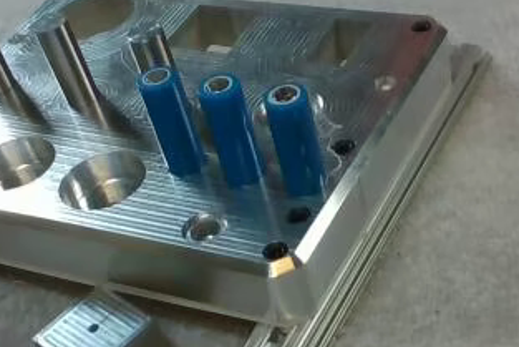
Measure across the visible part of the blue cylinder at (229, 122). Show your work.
True size: about 4.8 cm
Edge pixels: (214, 75), (248, 182)
Apparent size = sqrt((248 - 214)^2 + (182 - 75)^2) = 112 px
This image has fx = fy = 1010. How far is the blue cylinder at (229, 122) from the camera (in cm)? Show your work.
Distance from the camera = focal length * true size / apparent size = 1010 * 4.8 / 112 = 43.3 cm
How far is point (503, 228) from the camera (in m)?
0.474
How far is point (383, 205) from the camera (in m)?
0.470
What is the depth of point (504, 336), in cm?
42.9
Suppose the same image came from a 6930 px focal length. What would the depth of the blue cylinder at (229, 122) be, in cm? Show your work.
Distance from the camera = focal length * true size / apparent size = 6930 * 4.8 / 112 = 297.0 cm
